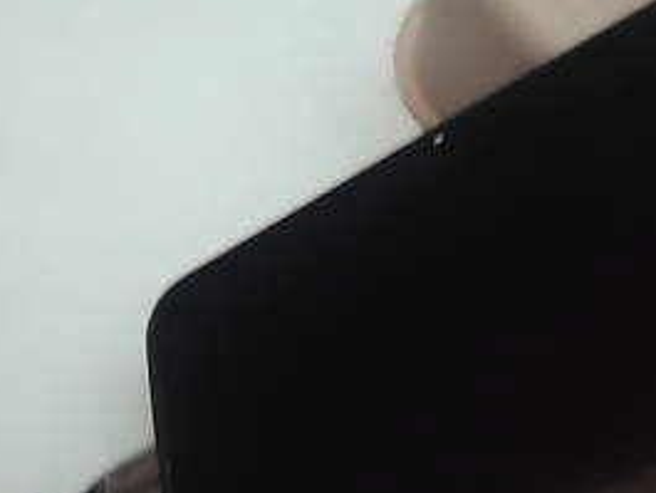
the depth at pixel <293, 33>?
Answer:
33.3 cm
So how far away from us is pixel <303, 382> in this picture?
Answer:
23.2 cm
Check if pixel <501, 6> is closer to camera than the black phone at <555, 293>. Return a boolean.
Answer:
False
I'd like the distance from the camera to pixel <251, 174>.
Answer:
30.9 cm
